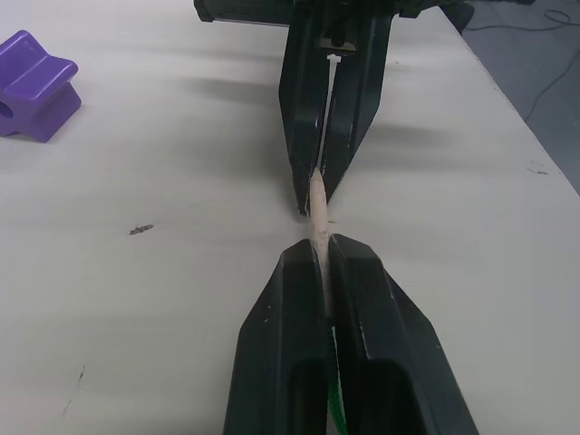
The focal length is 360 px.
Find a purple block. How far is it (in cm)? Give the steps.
Position in the image: (39, 99)
Edges: (40, 45), (40, 140)
Size in the image = 140 - 45 = 95 px
Physical size ~ 3.7 cm
Depth = focal length * physical size / size in the image = 360 * 3.7 / 95 = 14.0 cm
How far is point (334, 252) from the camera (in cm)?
8.8
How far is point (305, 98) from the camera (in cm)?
11.2
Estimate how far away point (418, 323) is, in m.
0.07
